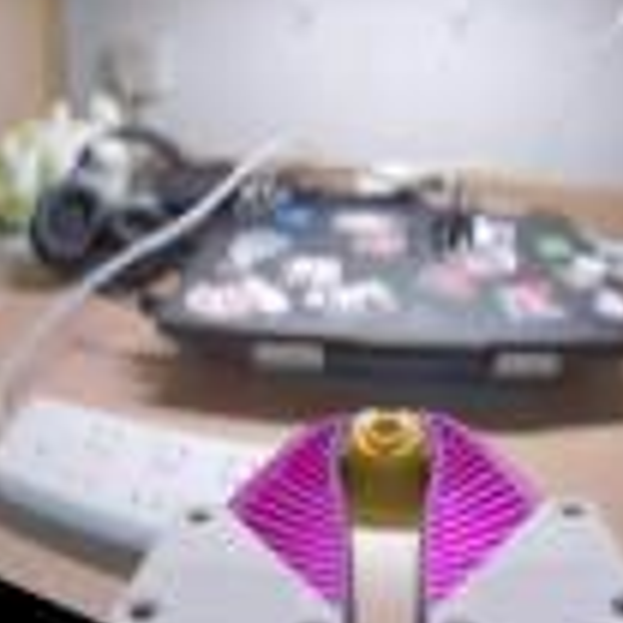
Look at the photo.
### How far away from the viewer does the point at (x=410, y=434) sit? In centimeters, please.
Somewhere near 14.1 cm.

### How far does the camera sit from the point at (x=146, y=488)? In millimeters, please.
That's 257 mm.

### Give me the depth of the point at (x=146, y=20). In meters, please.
Maybe 0.674 m.

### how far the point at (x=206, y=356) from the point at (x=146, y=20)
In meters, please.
About 0.560 m, straight-line.

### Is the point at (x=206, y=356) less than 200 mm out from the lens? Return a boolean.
false

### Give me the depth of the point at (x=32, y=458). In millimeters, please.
It's about 263 mm away.

